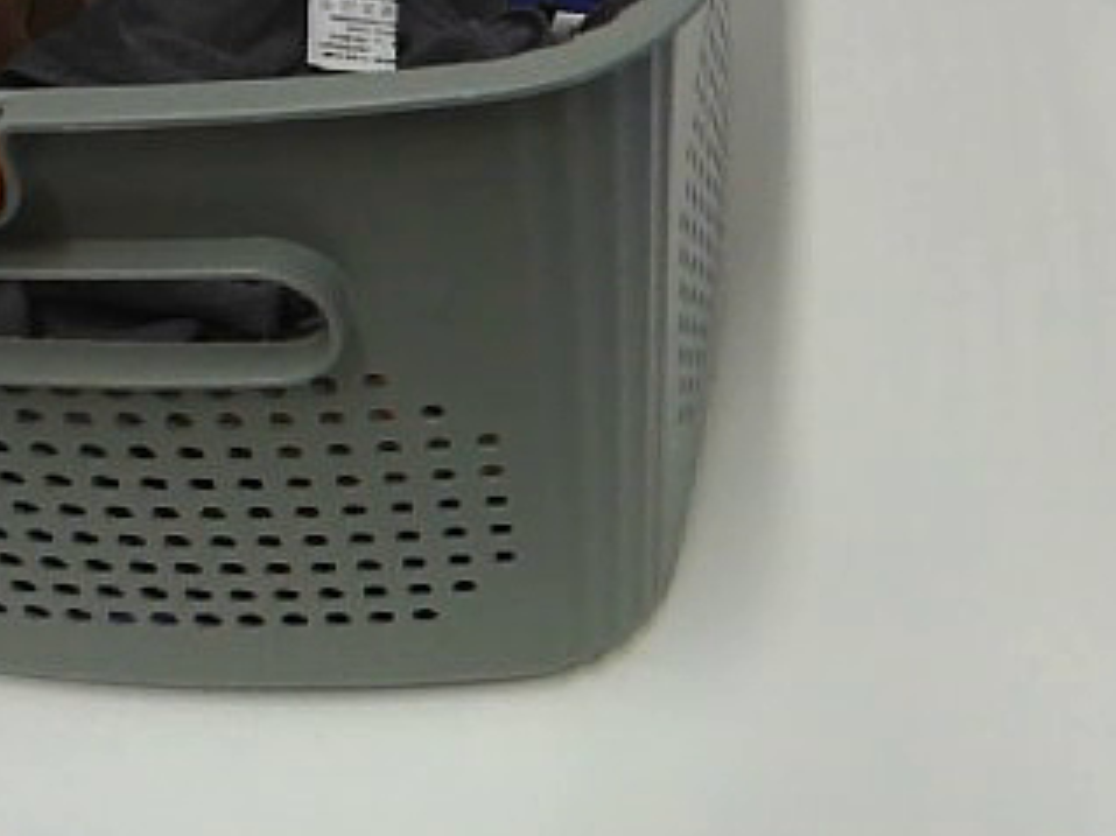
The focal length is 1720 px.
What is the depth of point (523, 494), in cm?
37.3
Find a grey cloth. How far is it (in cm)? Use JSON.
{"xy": [225, 19], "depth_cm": 50.7}
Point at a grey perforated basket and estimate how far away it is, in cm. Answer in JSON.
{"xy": [435, 491], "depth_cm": 36.9}
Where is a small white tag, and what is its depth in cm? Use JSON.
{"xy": [351, 19], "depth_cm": 50.4}
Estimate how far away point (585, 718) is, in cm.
43.0
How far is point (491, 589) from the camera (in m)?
0.40
